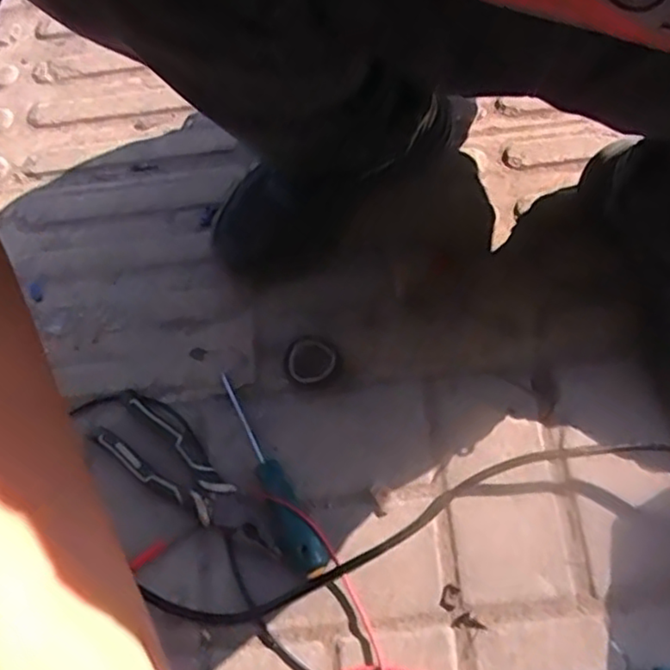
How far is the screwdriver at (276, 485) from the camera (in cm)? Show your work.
Opposite edges: (221, 373), (325, 566)
True size across the view ~ 18.3 cm
Apparent size = sqrt((325 - 221)**2 + (566 - 373)**2) = 219 px
Focal length ~ 660 px
Distance from the camera = focal length * true size / apparent size = 660 * 18.3 / 219 = 55.2 cm
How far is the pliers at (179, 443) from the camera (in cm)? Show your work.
Opposite edges: (89, 401), (232, 528)
True size across the view ~ 16.1 cm
Apparent size = sqrt((232 - 89)**2 + (528 - 401)**2) = 191 px
Distance from the camera = focal length * true size / apparent size = 660 * 16.1 / 191 = 55.6 cm
